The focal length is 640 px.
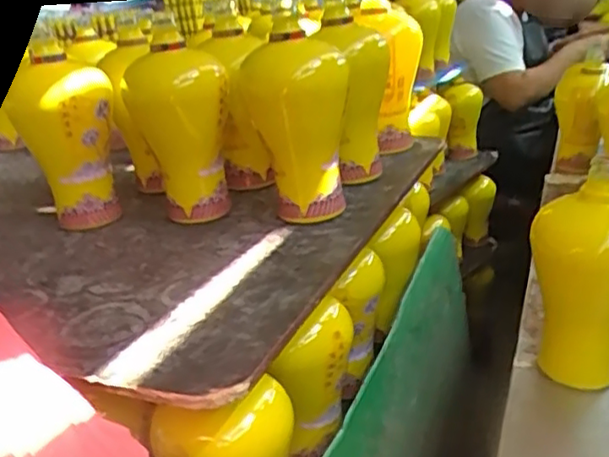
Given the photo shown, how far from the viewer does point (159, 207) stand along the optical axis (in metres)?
0.698

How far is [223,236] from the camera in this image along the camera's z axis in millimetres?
600

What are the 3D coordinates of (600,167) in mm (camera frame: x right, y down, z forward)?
(243, -50, 527)

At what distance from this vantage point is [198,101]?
1.963ft

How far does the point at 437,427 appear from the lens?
75.5cm

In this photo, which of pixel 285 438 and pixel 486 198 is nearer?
pixel 285 438

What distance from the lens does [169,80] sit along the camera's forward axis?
1.894 feet

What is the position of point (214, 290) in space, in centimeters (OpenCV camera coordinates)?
(-7.2, 4.9, 51.0)

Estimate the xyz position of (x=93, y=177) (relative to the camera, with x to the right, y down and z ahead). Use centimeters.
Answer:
(-21.1, -5.1, 63.7)

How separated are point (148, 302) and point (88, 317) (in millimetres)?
46

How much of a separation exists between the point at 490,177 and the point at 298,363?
853 mm

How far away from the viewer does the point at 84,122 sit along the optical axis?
0.604 m

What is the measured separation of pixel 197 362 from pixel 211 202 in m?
0.249

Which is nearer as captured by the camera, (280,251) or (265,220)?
(280,251)

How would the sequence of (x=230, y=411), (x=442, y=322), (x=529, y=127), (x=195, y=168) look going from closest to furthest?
(x=230, y=411) → (x=195, y=168) → (x=442, y=322) → (x=529, y=127)

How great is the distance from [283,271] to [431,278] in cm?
32.3

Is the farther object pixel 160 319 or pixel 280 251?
pixel 280 251

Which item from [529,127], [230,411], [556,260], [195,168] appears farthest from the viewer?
[529,127]

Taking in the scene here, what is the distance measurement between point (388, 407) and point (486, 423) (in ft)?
0.842

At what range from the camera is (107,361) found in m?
0.437

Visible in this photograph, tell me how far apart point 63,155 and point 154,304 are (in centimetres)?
21.4

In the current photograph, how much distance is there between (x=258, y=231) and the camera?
61.7cm

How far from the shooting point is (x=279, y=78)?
1.848 feet
